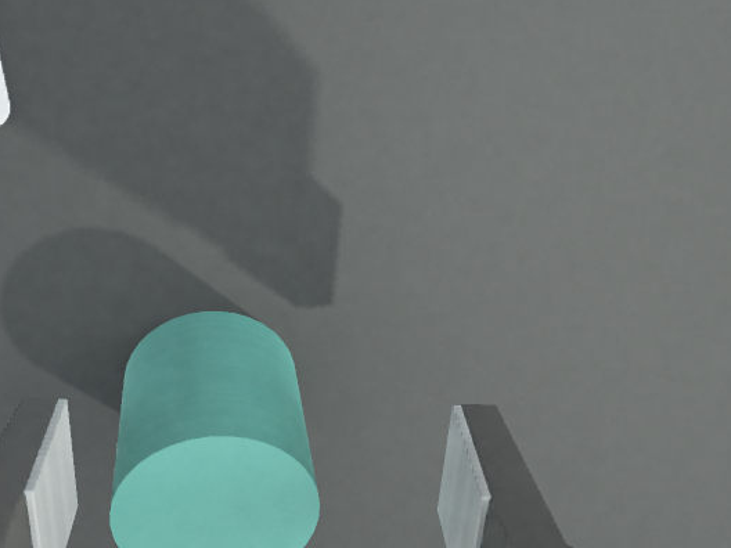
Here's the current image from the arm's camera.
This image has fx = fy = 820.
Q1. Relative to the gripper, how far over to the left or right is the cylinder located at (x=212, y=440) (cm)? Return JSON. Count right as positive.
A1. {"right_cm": -0.7}

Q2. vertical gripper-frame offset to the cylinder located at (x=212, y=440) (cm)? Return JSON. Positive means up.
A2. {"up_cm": 0.6}

